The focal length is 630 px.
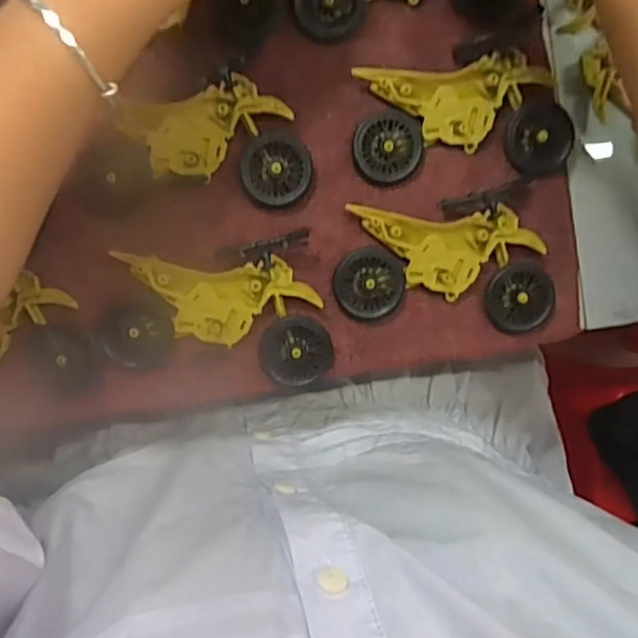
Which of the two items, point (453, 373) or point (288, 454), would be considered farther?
point (453, 373)

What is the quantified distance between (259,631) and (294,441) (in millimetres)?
158

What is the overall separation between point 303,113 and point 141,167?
0.089 m

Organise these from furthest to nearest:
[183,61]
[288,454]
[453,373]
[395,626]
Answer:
[453,373] → [288,454] → [183,61] → [395,626]

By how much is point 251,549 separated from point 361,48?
256 millimetres

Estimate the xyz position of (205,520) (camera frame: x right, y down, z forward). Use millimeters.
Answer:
(-49, 87, 271)

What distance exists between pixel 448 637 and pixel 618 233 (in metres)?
0.258

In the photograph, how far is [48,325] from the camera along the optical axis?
31.6 cm

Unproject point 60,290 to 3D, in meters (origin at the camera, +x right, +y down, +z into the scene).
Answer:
(-0.130, -0.014, 0.317)

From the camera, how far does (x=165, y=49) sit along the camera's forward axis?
319 millimetres

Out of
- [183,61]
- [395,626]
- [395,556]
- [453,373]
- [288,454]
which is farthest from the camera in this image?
[453,373]

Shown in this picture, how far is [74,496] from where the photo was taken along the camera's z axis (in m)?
0.303

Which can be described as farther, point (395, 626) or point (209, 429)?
point (209, 429)

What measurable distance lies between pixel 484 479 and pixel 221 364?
0.142 m

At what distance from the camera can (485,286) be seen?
0.343m

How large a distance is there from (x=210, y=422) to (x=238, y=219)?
137mm

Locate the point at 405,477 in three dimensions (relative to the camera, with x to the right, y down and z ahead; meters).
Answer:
(0.042, 0.077, 0.306)

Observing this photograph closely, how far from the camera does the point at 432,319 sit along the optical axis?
345mm

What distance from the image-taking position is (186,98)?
0.319 meters

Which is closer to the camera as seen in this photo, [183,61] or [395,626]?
[395,626]

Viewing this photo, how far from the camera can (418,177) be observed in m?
0.341

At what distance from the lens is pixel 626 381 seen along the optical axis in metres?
0.708

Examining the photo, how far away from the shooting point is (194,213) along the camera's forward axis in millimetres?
328
